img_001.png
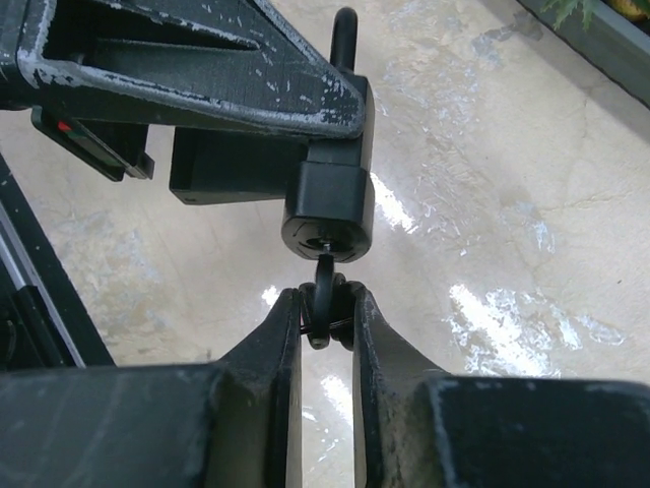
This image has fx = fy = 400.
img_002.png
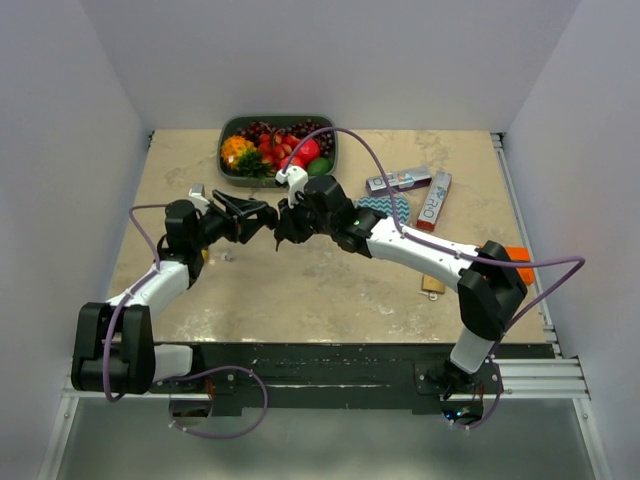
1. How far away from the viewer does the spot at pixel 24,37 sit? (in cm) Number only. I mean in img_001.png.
9
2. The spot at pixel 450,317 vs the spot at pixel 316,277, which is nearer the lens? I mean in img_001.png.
spot at pixel 316,277
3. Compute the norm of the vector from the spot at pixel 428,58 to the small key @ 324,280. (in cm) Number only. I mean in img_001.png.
28
